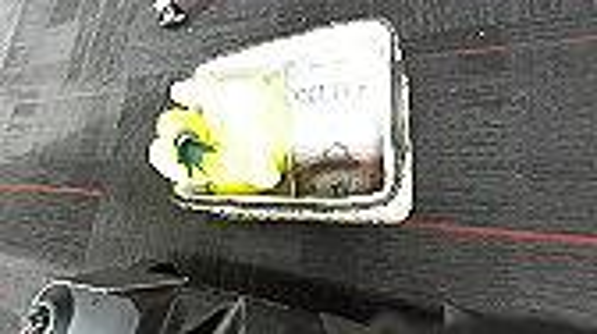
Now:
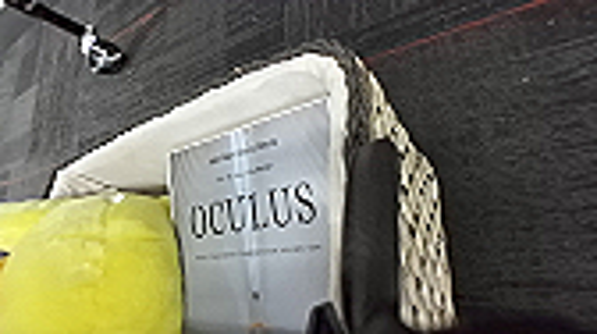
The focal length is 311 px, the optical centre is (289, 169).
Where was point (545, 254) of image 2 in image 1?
[444, 172]
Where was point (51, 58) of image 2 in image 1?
[99, 2]
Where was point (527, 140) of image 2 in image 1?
[448, 119]
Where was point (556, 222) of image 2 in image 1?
[452, 158]
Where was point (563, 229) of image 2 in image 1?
[454, 162]
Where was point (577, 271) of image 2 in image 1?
[456, 181]
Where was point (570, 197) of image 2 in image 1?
[460, 147]
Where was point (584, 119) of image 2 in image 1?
[474, 112]
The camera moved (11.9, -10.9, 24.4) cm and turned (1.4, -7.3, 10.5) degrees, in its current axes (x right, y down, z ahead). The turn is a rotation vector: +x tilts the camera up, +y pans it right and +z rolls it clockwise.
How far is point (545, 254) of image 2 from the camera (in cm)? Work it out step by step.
Same point in image 1: (444, 172)
Lens distortion: small
Without the rotation = (444, 172) rotated by (-1.4, 7.3, -10.5) degrees = (495, 146)
Shift in y = 146 - 254 = -108 px
Pixels from centre = 146 - 169 = -23 px
Depth = (focal length × move down - pixels from centre × move ahead) / shift = (311 × (-10.9) - (-23) × 24.4) / (-108) = (-3389.9 - (-561.2)) / (-108) = -2828.7 / (-108) = 26.2 cm
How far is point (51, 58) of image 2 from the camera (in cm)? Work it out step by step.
Same point in image 1: (99, 2)
Lens distortion: small
Without the rotation = (99, 2) rotated by (-1.4, 7.3, -10.5) degrees = (128, 54)
Shift in x = 128 - 51 = 77 px
Pixels from centre = 128 - 289 = -161 px
Depth = (focal length × move right - pixels from centre × move ahead) / shift = (311 × 11.9 - (-161) × 24.4) / 77 = (3700.9 - (-3928.4)) / 77 = 7629.3 / 77 = 99.1 cm
